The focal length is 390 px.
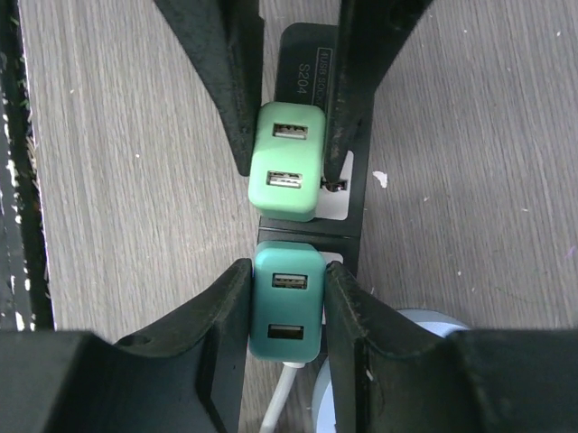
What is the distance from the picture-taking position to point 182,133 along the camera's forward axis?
22.0 centimetres

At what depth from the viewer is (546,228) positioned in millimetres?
214

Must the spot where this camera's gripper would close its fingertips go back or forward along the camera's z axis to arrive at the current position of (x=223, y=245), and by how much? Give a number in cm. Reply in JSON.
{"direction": "forward", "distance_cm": 6.7}

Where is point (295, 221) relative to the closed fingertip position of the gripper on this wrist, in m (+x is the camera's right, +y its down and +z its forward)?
(0.004, -0.018, 0.027)

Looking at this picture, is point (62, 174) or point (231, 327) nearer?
point (231, 327)

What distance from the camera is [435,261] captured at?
214 mm

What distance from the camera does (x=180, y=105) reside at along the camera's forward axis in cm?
22.0

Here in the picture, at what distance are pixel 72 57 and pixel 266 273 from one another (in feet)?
0.600

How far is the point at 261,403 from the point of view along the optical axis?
212 millimetres

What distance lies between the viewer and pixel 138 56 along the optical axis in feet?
0.729

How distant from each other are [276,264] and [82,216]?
14.1cm

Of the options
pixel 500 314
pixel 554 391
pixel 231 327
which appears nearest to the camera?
pixel 554 391

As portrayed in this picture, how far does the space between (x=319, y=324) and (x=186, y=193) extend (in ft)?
0.388

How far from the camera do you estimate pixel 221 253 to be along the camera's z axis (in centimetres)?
21.6

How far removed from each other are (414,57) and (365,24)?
14.5cm

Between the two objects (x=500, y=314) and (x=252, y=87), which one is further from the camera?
(x=500, y=314)

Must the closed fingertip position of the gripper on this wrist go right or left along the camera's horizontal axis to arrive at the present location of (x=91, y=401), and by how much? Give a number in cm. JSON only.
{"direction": "left", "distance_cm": 1.8}

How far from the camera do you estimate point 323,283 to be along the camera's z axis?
133 millimetres

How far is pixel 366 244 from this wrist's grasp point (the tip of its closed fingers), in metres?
0.079

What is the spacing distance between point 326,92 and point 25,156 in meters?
0.174

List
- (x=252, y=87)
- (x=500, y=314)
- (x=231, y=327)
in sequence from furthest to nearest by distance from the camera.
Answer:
(x=500, y=314)
(x=252, y=87)
(x=231, y=327)

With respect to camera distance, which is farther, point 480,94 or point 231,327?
point 480,94

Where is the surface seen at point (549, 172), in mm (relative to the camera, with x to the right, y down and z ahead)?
(146, -24, 215)

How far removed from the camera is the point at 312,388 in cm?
21.1

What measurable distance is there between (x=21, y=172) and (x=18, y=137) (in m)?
0.020

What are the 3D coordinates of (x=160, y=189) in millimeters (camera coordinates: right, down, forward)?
(-71, -15, 218)

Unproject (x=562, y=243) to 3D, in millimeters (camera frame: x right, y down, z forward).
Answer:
(152, 15, 213)
